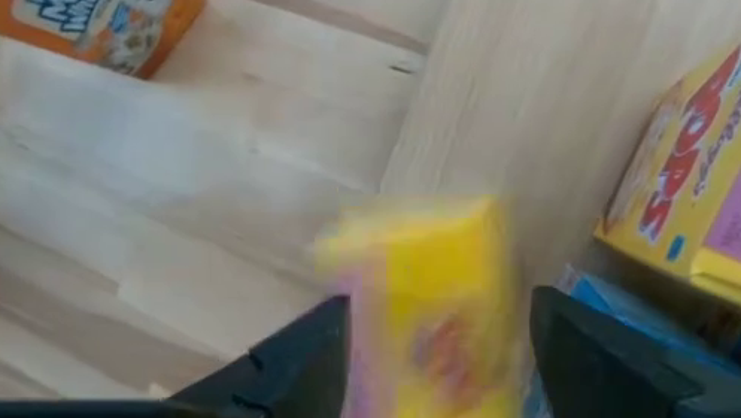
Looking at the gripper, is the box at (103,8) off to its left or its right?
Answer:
left
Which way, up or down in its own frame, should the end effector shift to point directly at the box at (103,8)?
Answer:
up
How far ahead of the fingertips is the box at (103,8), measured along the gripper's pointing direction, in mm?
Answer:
189 millimetres
